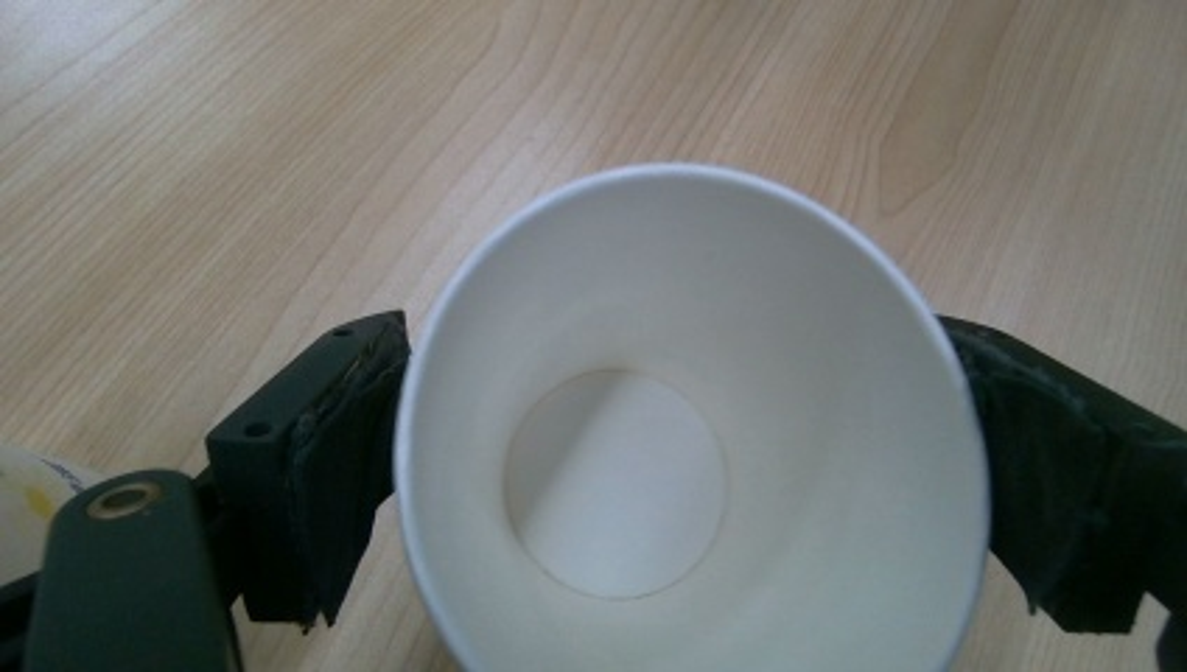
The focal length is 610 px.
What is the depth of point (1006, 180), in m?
0.188
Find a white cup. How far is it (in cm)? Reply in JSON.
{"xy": [695, 488], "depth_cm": 13.8}
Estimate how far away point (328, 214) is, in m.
0.160
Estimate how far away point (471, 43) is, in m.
0.181
